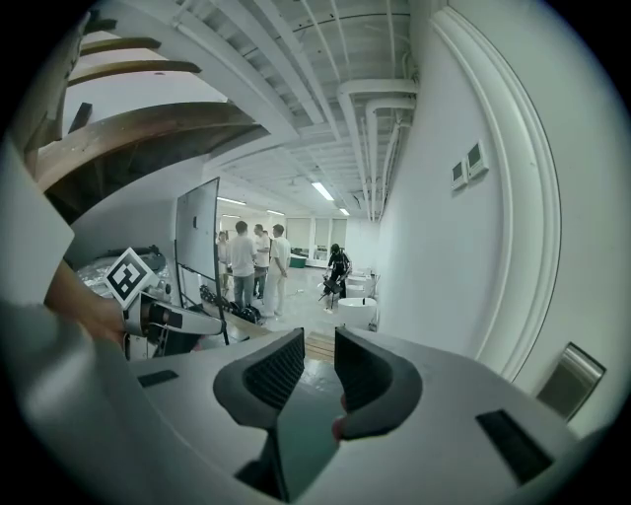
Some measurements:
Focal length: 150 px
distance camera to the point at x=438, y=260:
21.0 inches.
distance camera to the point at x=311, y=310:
120.1 inches.
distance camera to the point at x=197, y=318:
6.2 inches.
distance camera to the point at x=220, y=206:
153.5 inches.
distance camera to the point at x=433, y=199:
23.9 inches.
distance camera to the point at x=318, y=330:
91.3 inches.
